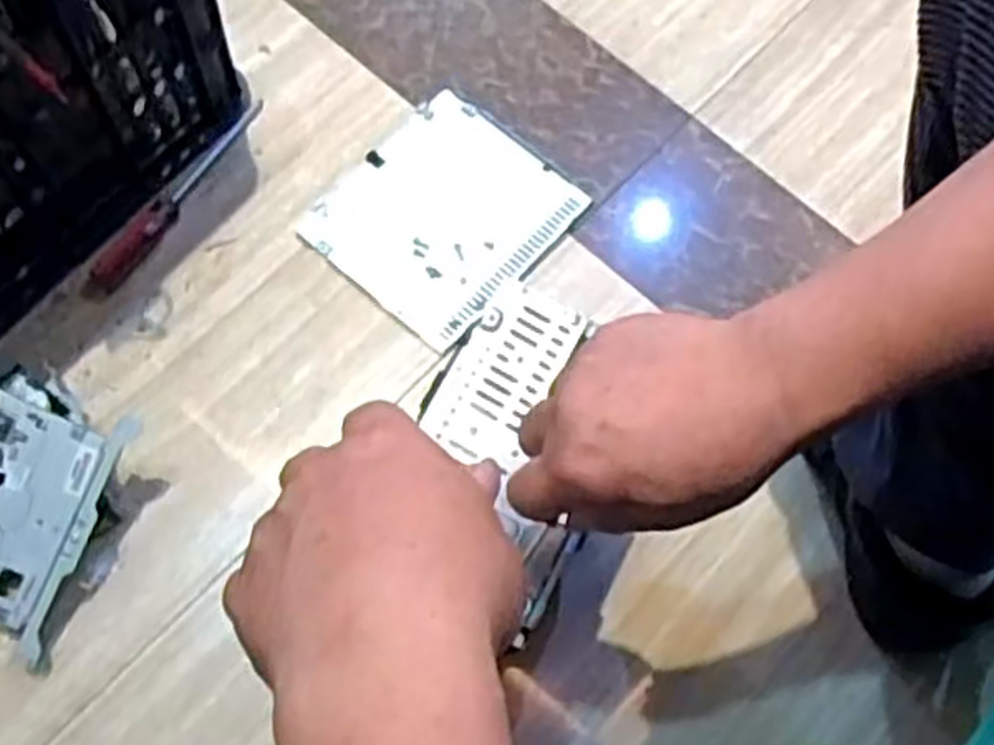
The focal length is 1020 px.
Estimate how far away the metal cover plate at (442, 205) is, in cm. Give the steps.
Opposite edges: (510, 136), (371, 298)
Real size across the view: about 16.7 cm
Size in the image = sqrt((510 - 371)^2 + (298 - 136)^2) = 213 px
Depth = focal length * real size / size in the image = 1020 * 16.7 / 213 = 80.0 cm
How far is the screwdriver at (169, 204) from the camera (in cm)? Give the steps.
Opposite edges: (262, 104), (84, 294)
Real size across the view: about 20.2 cm
Size in the image = sqrt((262 - 84)^2 + (294 - 104)^2) = 260 px
Depth = focal length * real size / size in the image = 1020 * 20.2 / 260 = 79.2 cm
